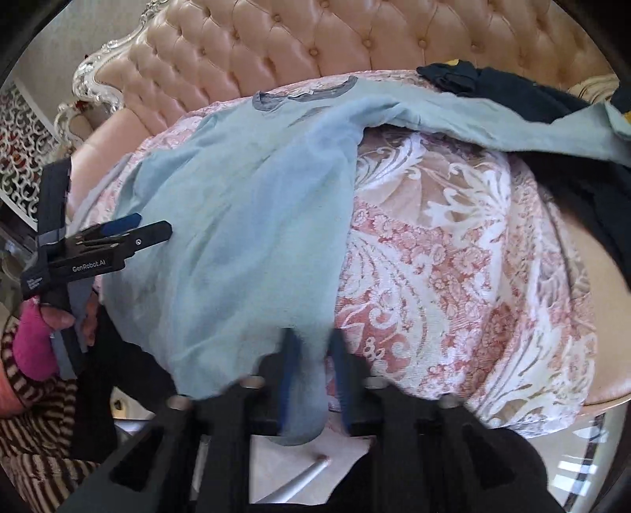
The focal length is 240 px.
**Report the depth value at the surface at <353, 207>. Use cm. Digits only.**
16.6

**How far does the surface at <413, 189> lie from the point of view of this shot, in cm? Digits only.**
16.4

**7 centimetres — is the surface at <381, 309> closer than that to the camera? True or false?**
false

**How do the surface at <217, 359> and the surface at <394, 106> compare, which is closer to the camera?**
surface at <217, 359>

